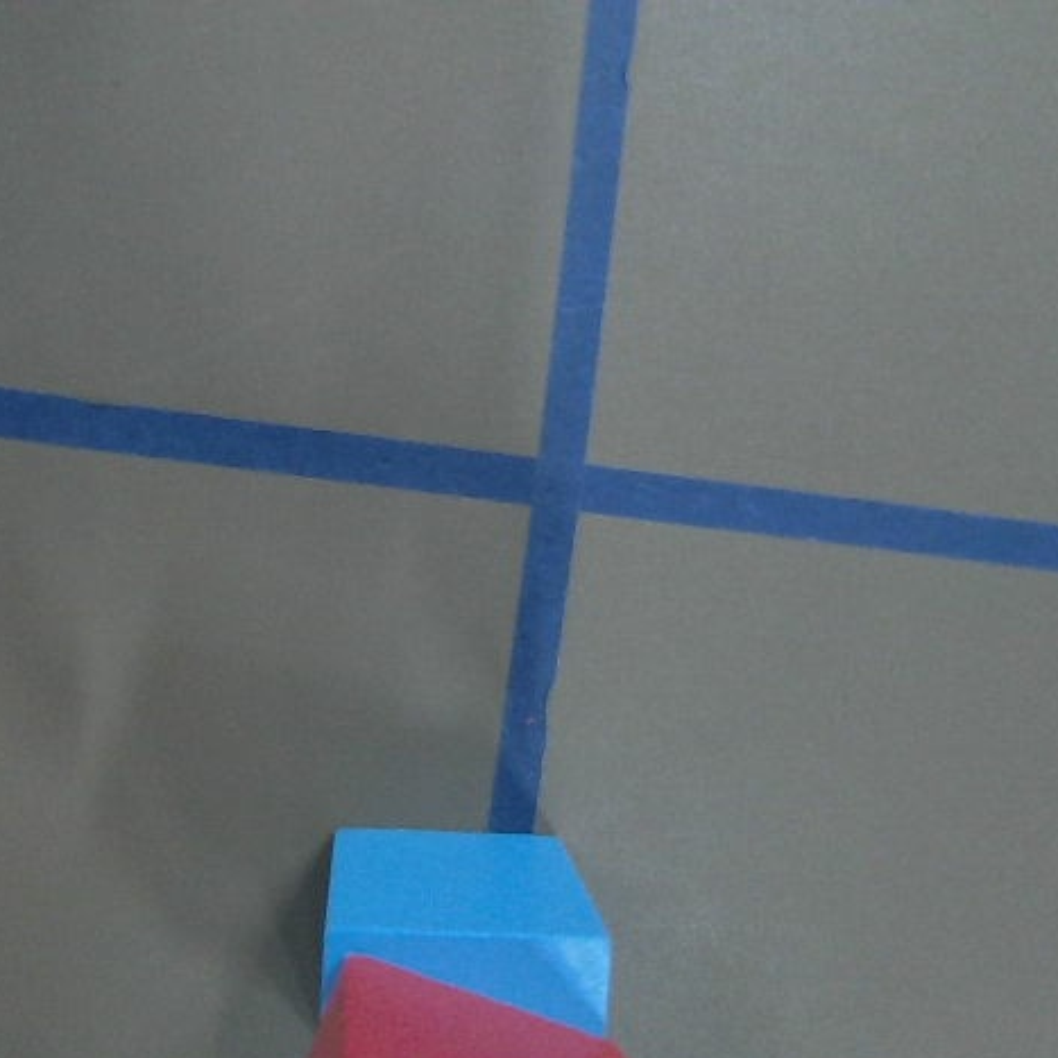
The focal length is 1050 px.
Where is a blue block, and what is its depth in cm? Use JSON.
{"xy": [490, 945], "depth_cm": 17.2}
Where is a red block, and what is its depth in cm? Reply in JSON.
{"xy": [399, 1029], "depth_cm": 15.3}
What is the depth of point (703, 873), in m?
0.228
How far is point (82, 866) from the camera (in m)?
0.219
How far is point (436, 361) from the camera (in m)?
0.215
